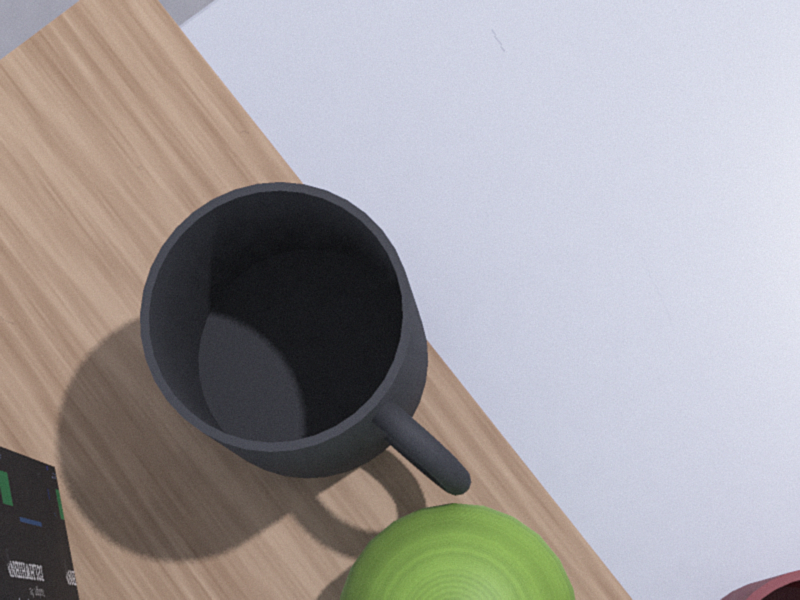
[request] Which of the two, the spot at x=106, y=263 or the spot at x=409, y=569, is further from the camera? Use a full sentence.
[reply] Comparing the spot at x=106, y=263 with the spot at x=409, y=569, the object at greater depth is the spot at x=106, y=263.
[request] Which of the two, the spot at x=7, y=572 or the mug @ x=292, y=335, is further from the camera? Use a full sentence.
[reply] Comparing the spot at x=7, y=572 with the mug @ x=292, y=335, the object at greater depth is the mug @ x=292, y=335.
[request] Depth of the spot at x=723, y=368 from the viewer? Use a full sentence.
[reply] From the lens, the spot at x=723, y=368 is about 66.7 cm away.
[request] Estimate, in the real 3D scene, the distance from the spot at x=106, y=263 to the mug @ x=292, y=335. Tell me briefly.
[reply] The spot at x=106, y=263 and the mug @ x=292, y=335 are 7.9 cm apart.
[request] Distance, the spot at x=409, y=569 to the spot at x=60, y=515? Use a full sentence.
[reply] Going straight from the spot at x=409, y=569 to the spot at x=60, y=515 covers 15.2 cm.
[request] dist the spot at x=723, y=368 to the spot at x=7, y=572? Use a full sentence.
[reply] The 3D distance between the spot at x=723, y=368 and the spot at x=7, y=572 comes to 27.0 cm.
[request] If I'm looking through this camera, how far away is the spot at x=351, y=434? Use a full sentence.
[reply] In this image, the depth of the spot at x=351, y=434 is roughly 59.1 cm.
